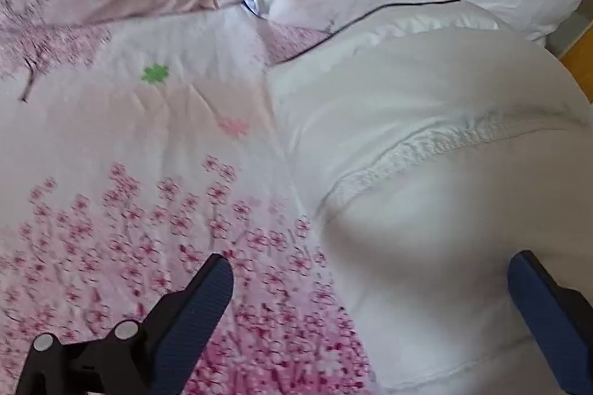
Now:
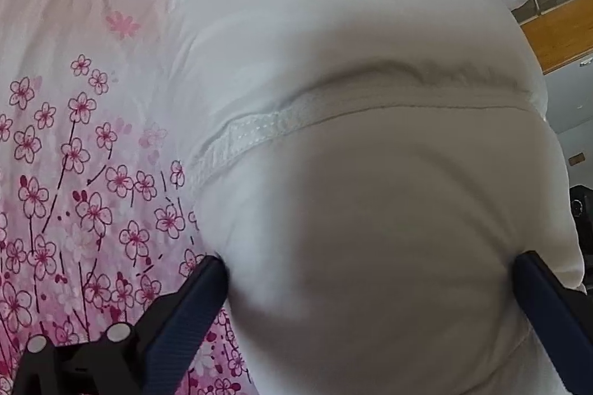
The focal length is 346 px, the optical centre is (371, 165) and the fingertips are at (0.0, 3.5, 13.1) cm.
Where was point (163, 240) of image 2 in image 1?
[296, 278]
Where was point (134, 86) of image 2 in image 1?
[256, 171]
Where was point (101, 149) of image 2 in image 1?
[239, 219]
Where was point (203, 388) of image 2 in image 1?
[331, 385]
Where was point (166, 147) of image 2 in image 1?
[290, 211]
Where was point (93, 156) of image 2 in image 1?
[234, 225]
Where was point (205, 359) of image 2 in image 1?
[333, 363]
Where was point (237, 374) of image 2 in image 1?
[360, 374]
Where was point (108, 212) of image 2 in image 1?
[251, 262]
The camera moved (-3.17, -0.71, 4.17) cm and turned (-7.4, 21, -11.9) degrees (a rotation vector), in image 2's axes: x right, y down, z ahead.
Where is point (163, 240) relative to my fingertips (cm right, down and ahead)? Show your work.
In image 1: (296, 278)
Lens distortion: too large to triangulate
Depth by eye: about 13.1 cm
Right of the camera: about -9.3 cm
Down from the camera: about 3.4 cm
From the fingertips = (right, down, depth) - fingertips = (-9.3, 3.4, 13.1) - (0.0, 3.5, 13.1) = (-9.3, -0.1, 0.0) cm
Is that point where the fingertips would close? no
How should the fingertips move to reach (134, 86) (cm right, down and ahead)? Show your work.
In image 1: (256, 171)
Lens distortion: too large to triangulate
Depth by eye: about 14.0 cm
Right of the camera: about -11.9 cm
Down from the camera: about -4.0 cm
From the fingertips = (right, down, depth) - fingertips = (-11.9, -4.0, 14.0) - (0.0, 3.5, 13.1) = (-11.9, -7.5, 0.9) cm
Is that point where the fingertips would close? no
